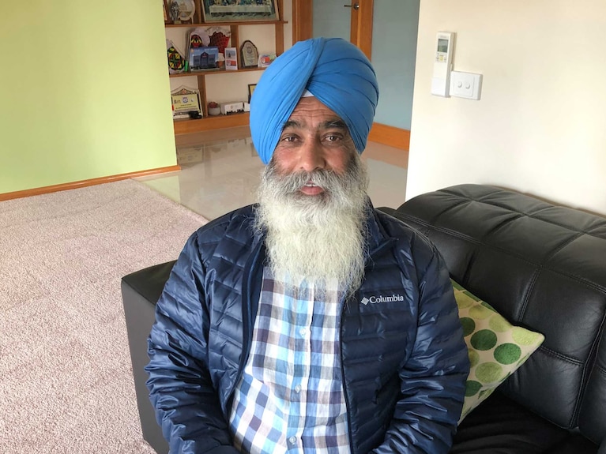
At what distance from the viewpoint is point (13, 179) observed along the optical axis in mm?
3901

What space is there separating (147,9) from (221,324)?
3.52 m

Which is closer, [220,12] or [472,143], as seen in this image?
[472,143]

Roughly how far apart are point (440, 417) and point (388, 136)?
441 cm

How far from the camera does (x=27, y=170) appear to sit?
3.92 m

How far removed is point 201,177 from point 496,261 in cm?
327

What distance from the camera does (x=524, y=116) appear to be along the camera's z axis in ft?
6.21

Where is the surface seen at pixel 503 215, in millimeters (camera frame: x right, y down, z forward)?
(561, -31, 1580)

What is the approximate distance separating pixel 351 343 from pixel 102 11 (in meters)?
3.58

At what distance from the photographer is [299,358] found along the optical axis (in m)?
1.16

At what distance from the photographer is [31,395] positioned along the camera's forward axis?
2.05 metres

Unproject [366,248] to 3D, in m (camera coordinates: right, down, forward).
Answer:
(0.14, 0.05, 1.22)

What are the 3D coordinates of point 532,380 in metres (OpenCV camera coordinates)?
(0.55, 0.37, 1.35)

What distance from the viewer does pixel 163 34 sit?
4231 mm

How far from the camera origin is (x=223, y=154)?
16.5 feet

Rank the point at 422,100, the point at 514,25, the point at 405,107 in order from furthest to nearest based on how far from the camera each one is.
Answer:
the point at 405,107 > the point at 422,100 > the point at 514,25

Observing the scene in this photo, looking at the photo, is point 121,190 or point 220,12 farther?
point 220,12

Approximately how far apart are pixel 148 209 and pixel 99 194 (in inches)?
19.2

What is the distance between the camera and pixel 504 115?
1.95 m

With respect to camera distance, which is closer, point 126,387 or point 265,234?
point 265,234

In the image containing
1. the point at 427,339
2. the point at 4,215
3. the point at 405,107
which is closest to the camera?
the point at 427,339

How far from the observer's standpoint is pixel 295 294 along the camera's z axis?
3.93 feet

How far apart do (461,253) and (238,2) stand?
189 inches
